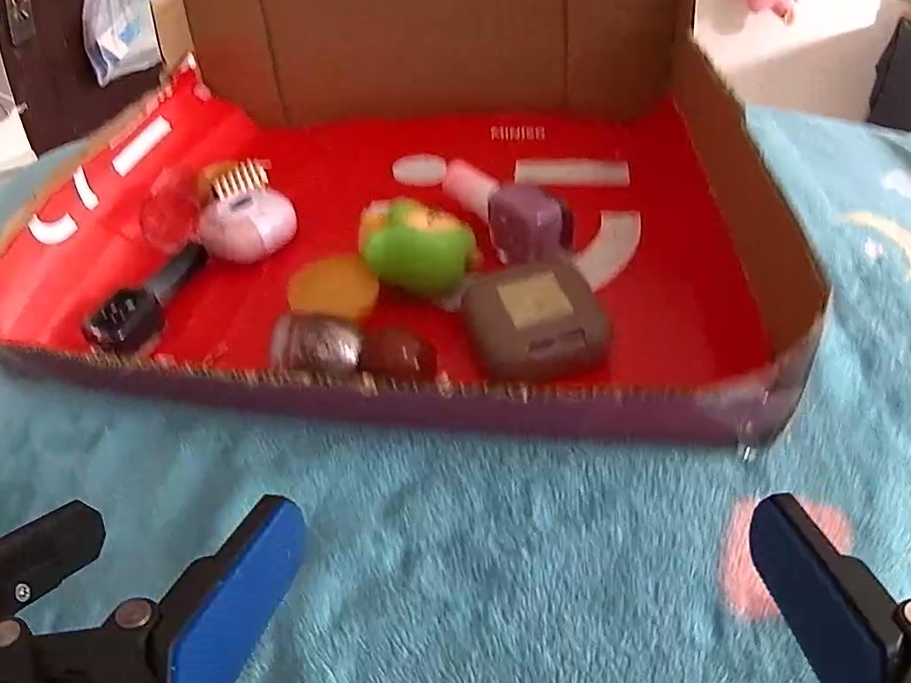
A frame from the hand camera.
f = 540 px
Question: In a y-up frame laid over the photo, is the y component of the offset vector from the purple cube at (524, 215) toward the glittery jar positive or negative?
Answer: Negative

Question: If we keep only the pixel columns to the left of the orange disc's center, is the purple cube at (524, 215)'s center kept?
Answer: No

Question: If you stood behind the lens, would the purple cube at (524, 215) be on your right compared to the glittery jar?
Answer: Yes

